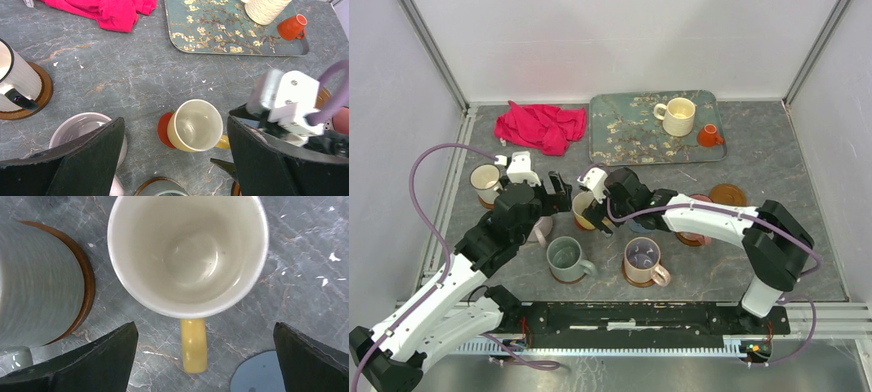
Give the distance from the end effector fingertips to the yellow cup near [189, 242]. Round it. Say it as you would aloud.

ten centimetres

